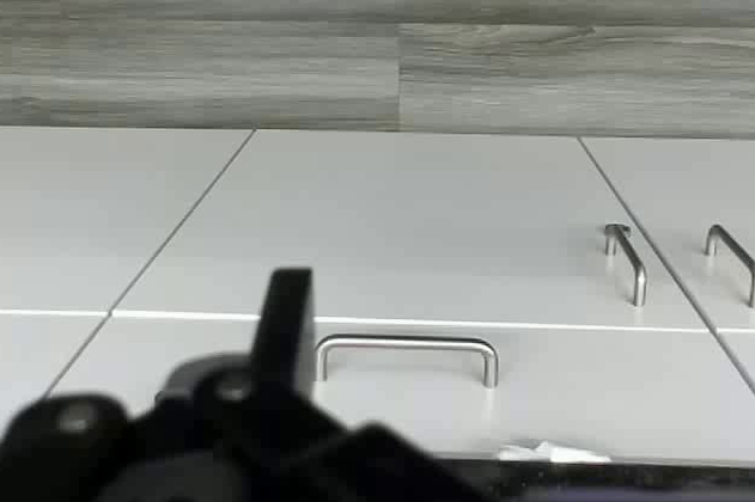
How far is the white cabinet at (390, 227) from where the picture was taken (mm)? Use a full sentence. From the lens, the white cabinet at (390, 227) is about 719 mm away.
